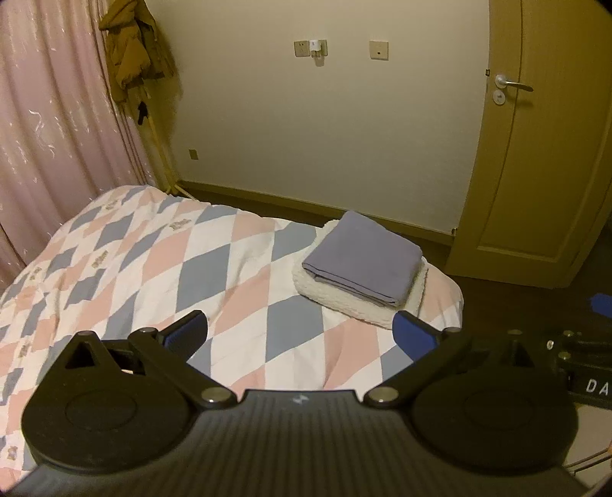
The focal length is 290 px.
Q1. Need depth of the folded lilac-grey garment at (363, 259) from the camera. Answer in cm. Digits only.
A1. 59

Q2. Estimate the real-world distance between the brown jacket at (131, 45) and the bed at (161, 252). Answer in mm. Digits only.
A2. 1380

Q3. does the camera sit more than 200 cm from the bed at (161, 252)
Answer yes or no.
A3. no

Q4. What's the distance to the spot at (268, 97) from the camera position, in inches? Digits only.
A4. 59

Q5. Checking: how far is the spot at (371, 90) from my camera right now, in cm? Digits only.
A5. 122

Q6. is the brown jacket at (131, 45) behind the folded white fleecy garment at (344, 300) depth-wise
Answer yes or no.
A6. yes

